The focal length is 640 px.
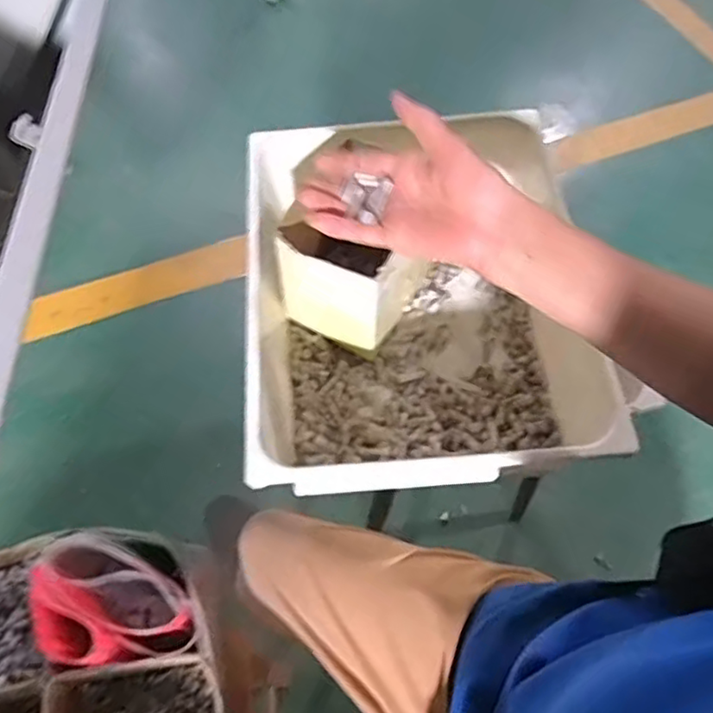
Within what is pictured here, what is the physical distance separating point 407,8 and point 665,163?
2.910ft

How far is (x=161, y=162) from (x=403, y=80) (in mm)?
849

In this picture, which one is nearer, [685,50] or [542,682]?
[542,682]

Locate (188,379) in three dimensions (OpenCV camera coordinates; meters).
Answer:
(-0.354, 0.048, 1.353)

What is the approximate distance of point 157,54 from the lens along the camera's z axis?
6.096ft

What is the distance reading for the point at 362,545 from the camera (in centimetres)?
60.5

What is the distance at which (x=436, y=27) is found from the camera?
1898mm

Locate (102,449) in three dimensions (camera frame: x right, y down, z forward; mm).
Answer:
(-494, 180, 1247)

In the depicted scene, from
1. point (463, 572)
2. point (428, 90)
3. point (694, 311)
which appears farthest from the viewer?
point (428, 90)

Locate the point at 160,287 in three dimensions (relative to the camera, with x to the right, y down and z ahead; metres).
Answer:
(-0.429, -0.151, 1.409)

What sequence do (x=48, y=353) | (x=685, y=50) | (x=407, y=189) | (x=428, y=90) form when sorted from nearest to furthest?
1. (x=407, y=189)
2. (x=48, y=353)
3. (x=685, y=50)
4. (x=428, y=90)

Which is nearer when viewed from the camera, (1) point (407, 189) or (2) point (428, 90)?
(1) point (407, 189)

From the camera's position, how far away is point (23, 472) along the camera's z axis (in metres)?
1.163

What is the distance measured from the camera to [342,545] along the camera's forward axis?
1.962 feet

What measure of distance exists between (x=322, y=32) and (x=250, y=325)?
5.667ft

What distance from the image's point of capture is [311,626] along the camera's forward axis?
580 mm

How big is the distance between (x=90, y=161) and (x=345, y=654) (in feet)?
4.134

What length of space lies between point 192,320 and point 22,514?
1.608 ft

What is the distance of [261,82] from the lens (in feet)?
6.435

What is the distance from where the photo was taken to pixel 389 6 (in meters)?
1.912

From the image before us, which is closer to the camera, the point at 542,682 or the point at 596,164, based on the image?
the point at 542,682

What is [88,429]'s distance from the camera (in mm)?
1247

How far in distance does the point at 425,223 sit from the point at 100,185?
121.0 centimetres
